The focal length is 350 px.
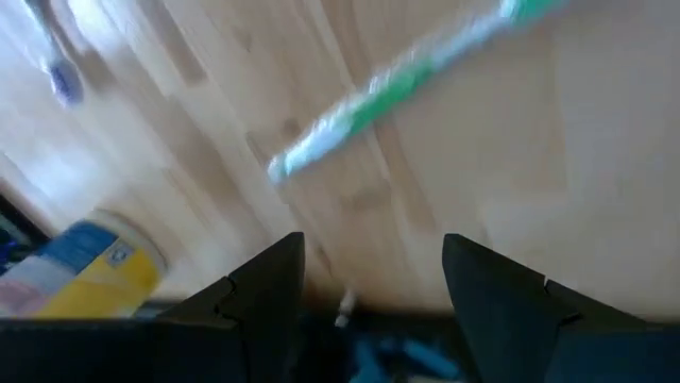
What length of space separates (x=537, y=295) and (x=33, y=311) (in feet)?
1.198

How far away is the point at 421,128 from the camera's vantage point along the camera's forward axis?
182 mm

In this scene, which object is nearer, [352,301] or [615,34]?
[615,34]

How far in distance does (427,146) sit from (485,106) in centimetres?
3.6

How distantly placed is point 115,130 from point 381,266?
23.4 cm

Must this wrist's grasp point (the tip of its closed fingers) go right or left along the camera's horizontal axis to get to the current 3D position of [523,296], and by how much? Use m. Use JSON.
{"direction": "right", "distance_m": 0.026}

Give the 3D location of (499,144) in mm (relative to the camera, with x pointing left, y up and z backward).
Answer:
(-80, 25, -173)

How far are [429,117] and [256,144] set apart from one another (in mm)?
114

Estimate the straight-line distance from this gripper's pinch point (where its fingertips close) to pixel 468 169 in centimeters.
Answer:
10.3

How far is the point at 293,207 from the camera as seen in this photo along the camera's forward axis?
255 mm

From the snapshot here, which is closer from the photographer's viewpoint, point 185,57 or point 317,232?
point 185,57

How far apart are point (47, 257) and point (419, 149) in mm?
343

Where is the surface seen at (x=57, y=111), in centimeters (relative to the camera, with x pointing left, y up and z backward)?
(23.3, 6.8, -27.8)

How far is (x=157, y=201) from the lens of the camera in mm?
310

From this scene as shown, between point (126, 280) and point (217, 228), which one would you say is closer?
point (217, 228)

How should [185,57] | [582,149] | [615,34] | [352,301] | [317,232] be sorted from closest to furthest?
[615,34]
[582,149]
[185,57]
[317,232]
[352,301]

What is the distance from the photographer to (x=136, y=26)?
0.203m

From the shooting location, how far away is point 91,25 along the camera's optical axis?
0.702 ft

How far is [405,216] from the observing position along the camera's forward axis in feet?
0.732

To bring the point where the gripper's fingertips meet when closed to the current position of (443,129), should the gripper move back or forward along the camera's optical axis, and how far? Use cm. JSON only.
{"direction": "forward", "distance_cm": 6.9}

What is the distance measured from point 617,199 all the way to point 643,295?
7.3cm

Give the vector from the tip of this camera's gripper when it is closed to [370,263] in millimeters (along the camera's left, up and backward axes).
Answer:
(-11, -34, -154)

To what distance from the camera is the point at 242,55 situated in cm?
19.1

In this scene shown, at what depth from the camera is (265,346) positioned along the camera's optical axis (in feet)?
0.232

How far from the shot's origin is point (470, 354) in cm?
24.4

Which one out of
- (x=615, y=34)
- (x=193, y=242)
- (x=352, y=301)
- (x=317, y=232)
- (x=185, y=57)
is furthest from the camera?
(x=193, y=242)

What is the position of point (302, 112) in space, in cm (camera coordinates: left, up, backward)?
(2.3, 4.8, -20.1)
